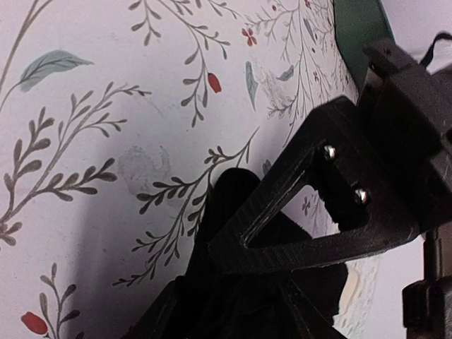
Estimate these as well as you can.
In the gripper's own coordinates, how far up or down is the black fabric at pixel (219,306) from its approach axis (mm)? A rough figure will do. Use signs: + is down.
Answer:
15
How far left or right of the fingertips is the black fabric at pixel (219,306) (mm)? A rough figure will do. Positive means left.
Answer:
5
